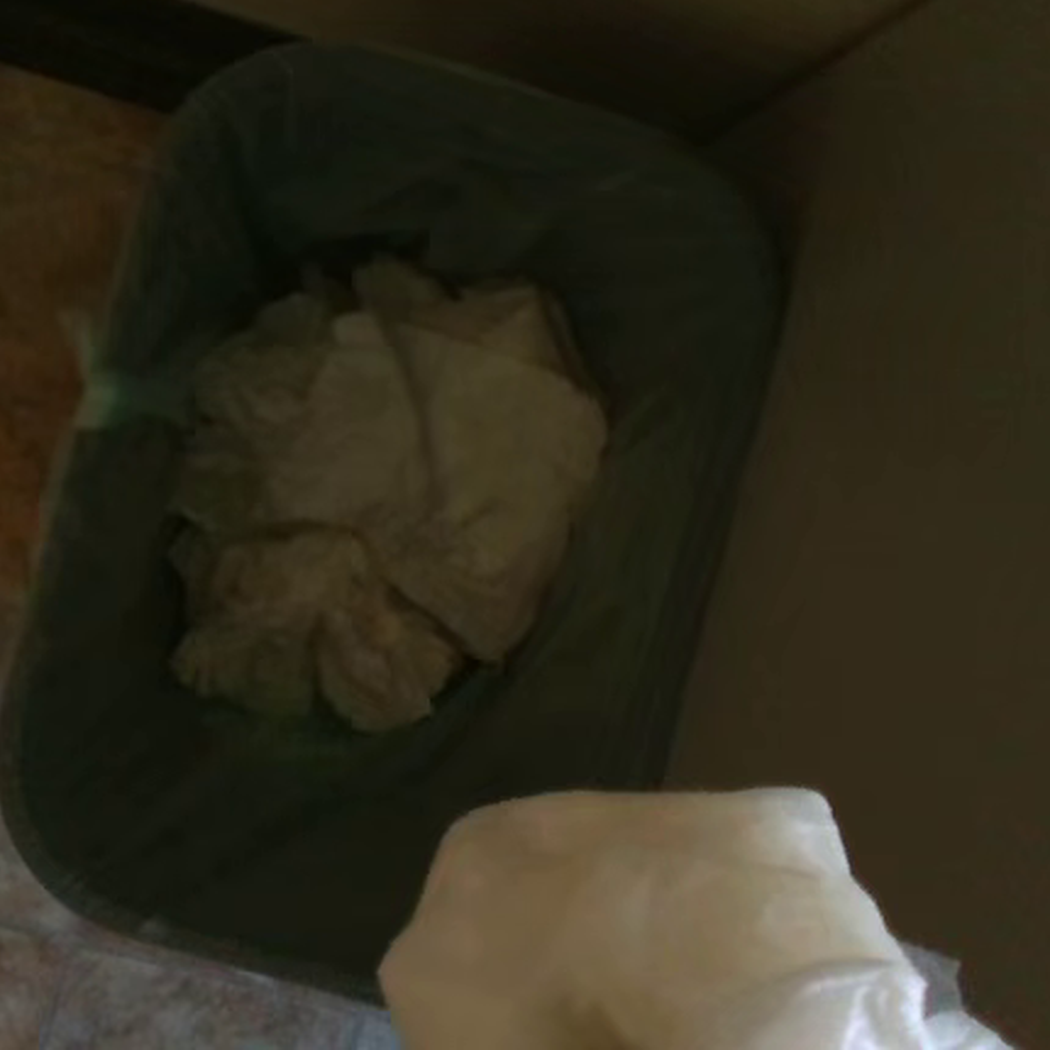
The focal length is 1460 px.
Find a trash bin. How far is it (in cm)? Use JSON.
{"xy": [191, 824], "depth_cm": 66.8}
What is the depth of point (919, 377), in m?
0.485
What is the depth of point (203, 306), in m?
0.692
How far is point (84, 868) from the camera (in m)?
0.599
